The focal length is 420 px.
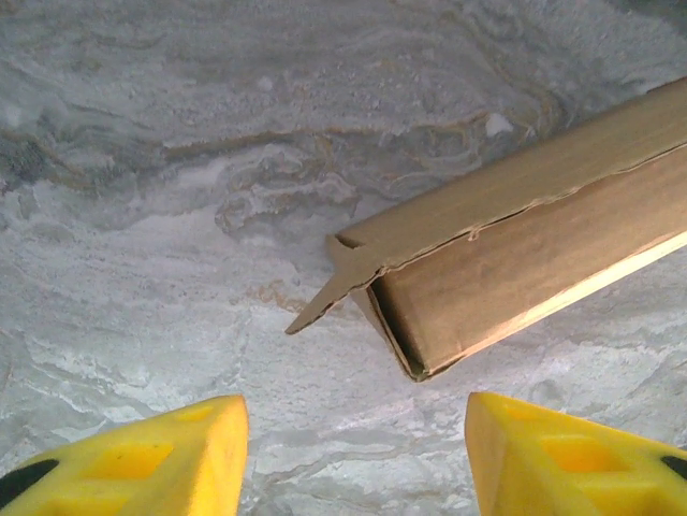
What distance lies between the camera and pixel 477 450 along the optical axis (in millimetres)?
87

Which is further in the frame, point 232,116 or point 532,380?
point 532,380

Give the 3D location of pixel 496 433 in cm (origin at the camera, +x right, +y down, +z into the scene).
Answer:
(2.6, 3.1, 7.4)

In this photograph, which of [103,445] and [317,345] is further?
[317,345]

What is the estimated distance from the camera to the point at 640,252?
162 millimetres

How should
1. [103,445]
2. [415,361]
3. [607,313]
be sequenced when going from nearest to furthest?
[103,445], [415,361], [607,313]

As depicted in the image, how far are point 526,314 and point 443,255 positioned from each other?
0.040 metres

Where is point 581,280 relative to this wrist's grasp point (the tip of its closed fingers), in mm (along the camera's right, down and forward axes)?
(87, -27, 66)

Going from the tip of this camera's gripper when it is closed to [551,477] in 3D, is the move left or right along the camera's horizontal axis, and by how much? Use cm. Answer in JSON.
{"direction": "right", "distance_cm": 2.7}

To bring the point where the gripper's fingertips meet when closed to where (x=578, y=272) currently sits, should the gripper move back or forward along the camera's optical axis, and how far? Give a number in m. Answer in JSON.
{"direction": "forward", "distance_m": 0.065}

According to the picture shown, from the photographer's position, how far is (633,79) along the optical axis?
1.103 ft

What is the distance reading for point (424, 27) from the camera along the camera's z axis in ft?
1.050

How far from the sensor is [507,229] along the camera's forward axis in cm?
15.2

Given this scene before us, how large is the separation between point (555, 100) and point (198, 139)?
0.277 m

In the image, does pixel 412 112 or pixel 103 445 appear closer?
pixel 103 445

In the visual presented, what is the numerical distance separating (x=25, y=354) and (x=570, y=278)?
13.70 inches

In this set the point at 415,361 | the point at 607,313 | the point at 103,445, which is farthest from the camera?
the point at 607,313

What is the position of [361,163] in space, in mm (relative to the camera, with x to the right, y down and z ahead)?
(9, -71, 316)

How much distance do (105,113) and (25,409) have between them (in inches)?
8.60

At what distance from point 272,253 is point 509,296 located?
195 mm

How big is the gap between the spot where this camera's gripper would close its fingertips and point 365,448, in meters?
0.251

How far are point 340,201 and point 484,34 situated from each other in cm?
17.2

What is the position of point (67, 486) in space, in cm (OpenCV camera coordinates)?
(-3.9, 3.2, 5.8)

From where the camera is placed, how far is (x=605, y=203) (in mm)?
157

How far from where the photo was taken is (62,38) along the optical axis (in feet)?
0.972

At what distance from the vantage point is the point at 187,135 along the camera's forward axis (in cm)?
30.5

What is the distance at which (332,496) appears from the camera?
0.317 m
